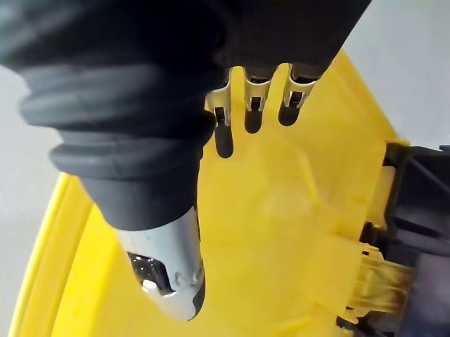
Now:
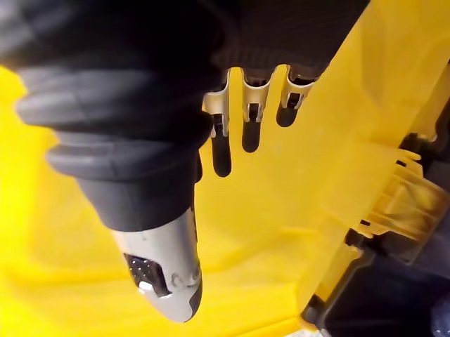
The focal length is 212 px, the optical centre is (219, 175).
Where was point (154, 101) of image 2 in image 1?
on the gripper
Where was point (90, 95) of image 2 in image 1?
on the gripper
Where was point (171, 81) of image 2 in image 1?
on the gripper
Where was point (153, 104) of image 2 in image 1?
on the gripper
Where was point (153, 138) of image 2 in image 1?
on the gripper
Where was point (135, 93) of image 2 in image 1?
on the gripper
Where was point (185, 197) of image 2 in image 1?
on the gripper
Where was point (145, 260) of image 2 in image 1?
on the gripper
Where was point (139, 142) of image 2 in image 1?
on the gripper
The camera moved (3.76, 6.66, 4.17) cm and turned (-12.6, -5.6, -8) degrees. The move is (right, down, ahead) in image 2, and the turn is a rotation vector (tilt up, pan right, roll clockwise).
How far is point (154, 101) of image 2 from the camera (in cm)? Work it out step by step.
Match in image 1: it moves with the camera, so can't triangulate
Depth ≈ 4.6 cm
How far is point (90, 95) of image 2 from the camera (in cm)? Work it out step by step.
Match in image 1: it moves with the camera, so can't triangulate
Depth ≈ 4.4 cm
